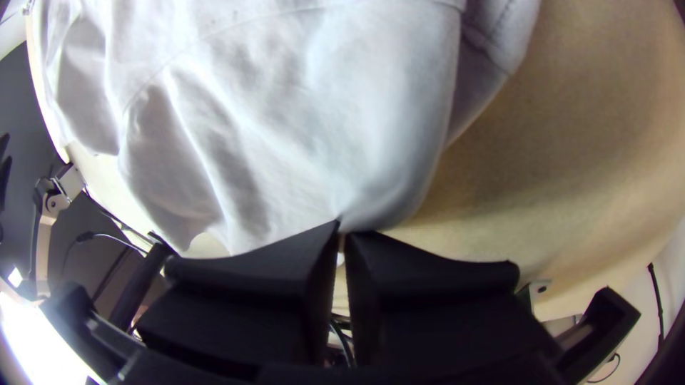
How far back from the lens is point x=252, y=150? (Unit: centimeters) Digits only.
9.3
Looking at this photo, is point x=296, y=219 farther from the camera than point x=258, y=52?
yes
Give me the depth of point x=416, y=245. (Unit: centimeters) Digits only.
11.1
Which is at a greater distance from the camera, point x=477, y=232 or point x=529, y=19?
point x=477, y=232
